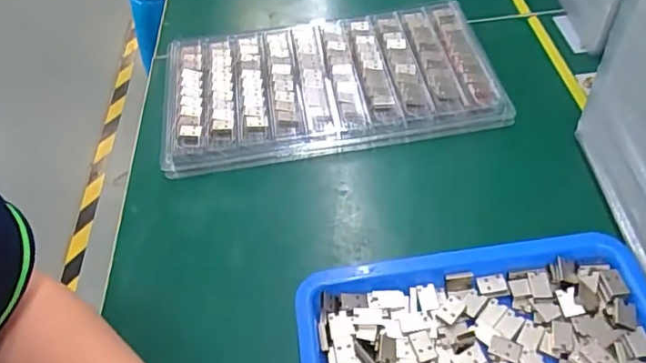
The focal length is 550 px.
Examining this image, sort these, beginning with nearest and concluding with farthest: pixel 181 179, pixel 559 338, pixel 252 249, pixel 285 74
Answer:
pixel 559 338, pixel 252 249, pixel 181 179, pixel 285 74

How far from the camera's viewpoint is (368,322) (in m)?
0.349

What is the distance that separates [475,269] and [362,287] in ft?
0.246

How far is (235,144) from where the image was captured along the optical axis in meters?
0.465

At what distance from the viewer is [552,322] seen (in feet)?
1.126

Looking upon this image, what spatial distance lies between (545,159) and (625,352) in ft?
0.568

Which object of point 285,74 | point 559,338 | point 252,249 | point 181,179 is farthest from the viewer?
point 285,74

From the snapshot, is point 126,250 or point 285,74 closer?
point 126,250

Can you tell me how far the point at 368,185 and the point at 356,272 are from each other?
99 millimetres

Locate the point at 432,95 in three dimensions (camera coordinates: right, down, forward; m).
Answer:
(0.095, -0.075, 0.473)

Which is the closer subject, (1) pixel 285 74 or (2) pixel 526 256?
(2) pixel 526 256

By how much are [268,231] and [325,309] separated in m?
0.091

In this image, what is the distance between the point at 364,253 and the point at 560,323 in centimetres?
13.6

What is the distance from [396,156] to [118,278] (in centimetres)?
23.9

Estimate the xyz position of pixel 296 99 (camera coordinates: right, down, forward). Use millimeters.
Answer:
(-24, -74, 487)

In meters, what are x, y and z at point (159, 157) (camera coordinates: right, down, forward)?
(-0.139, -0.020, 0.461)

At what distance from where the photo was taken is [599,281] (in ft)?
1.143

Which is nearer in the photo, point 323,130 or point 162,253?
point 162,253

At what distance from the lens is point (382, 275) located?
36.2 centimetres

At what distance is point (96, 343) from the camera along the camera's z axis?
1.023ft

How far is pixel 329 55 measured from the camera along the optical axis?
0.513m

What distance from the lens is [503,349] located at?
1.096 feet

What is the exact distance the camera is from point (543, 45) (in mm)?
542
